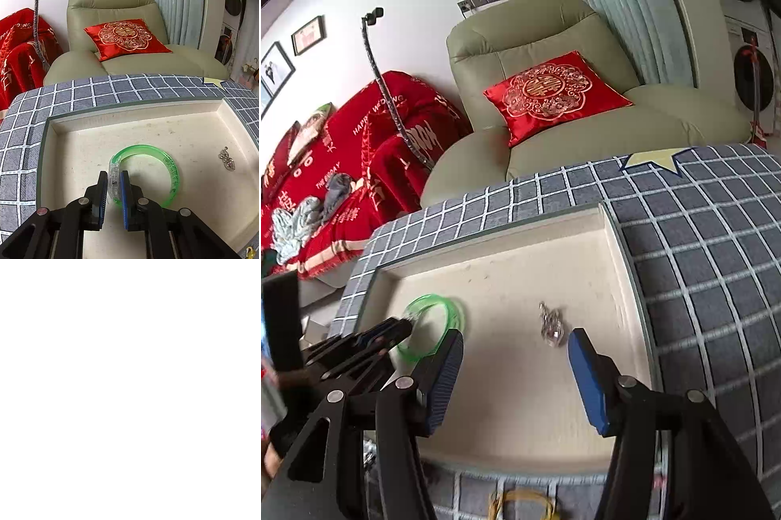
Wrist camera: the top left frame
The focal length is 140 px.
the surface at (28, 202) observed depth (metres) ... 0.108
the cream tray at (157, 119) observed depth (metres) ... 0.195
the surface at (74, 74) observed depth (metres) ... 0.427
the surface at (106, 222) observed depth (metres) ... 0.105
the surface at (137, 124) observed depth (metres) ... 0.187
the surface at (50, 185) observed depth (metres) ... 0.113
